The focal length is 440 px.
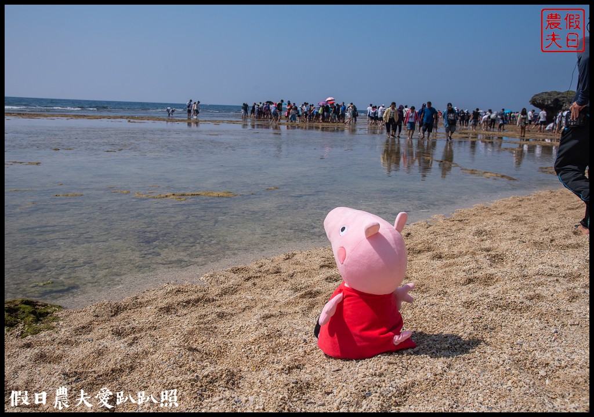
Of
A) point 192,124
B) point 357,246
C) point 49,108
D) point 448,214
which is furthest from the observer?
point 49,108

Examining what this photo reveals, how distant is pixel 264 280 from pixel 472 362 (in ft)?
6.93

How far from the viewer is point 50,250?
4836mm

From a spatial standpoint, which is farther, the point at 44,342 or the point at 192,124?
the point at 192,124

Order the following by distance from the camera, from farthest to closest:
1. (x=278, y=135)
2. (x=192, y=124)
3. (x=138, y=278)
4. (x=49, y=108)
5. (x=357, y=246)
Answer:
(x=49, y=108), (x=192, y=124), (x=278, y=135), (x=138, y=278), (x=357, y=246)

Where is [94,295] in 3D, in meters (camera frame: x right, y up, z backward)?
(-1.80, -0.77, -3.89)

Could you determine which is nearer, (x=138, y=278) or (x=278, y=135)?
(x=138, y=278)

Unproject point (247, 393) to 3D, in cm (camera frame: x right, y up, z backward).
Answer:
(-27, -102, -241)

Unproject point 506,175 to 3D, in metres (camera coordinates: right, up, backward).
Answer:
(5.15, 0.81, -10.77)

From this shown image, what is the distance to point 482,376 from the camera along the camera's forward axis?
246 centimetres

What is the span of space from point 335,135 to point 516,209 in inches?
710

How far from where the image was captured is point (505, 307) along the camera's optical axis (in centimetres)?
324

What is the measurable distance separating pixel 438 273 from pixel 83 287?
327 centimetres

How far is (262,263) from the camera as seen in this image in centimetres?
462

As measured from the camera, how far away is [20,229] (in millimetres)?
5480

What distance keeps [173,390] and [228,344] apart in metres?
0.58

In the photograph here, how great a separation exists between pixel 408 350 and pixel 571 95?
132ft

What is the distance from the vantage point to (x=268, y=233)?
5.66 meters

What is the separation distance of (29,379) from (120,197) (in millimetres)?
5038

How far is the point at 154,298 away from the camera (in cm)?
379

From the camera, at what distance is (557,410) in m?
2.15

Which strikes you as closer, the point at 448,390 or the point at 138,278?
the point at 448,390

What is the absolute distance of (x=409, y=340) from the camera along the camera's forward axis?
280cm
